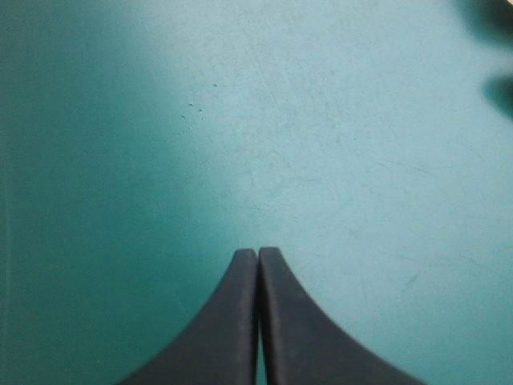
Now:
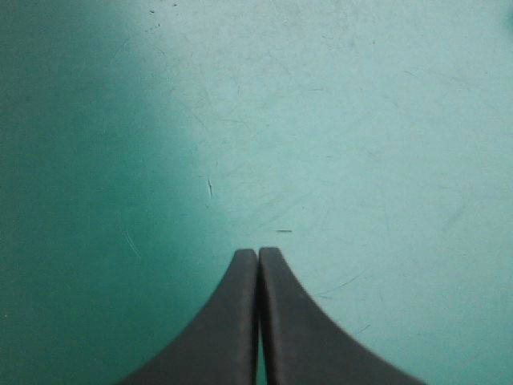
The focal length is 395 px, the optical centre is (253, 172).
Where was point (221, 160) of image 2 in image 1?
[242, 239]
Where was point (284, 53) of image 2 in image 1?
[285, 152]
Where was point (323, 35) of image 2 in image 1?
[314, 136]
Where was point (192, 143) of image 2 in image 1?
[221, 227]
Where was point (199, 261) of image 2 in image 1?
hidden
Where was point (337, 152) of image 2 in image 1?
[325, 231]
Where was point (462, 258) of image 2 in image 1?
[412, 309]
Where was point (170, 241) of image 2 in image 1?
hidden
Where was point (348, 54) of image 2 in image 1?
[333, 151]
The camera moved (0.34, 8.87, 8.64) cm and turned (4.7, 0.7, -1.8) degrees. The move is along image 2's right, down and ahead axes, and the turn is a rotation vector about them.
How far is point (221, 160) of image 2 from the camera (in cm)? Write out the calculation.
Same point in image 1: (242, 239)
Lens distortion: small
Without the rotation = (242, 239) rotated by (-4.7, -0.7, 1.8) degrees = (234, 272)
Shift in y = 272 − 160 = 112 px
Pixels from centre = 272 − 172 = 100 px
Depth = (focal length × move down − pixels from centre × move ahead) ÷ shift = (395 × 8.87 − 100 × 8.64) ÷ 112 = (3503.65 − 864) ÷ 112 = 2639.65 ÷ 112 = 23.6 cm
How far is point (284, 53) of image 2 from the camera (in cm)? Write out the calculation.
Same point in image 1: (285, 152)
Lens distortion: small
Without the rotation = (285, 152) rotated by (-4.7, -0.7, 1.8) degrees = (280, 185)
Shift in y = 185 − 53 = 132 px
Pixels from centre = 185 − 172 = 13 px
Depth = (focal length × move down − pixels from centre × move ahead) ÷ shift = (395 × 8.87 − 13 × 8.64) ÷ 132 = (3503.65 − 112.32) ÷ 132 = 3391.33 ÷ 132 = 25.7 cm
